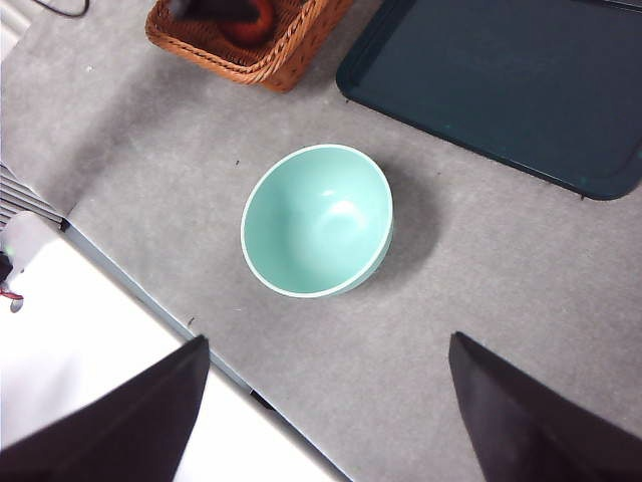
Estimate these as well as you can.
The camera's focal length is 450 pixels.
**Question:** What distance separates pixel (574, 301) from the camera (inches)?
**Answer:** 11.8 inches

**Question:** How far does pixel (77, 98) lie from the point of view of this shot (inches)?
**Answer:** 22.8 inches

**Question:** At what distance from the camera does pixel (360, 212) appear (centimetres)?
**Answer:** 37.2 centimetres

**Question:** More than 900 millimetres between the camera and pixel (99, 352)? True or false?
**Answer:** false

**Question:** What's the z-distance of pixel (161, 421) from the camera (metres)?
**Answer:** 0.094 metres

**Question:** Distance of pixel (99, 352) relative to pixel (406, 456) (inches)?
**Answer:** 11.8 inches

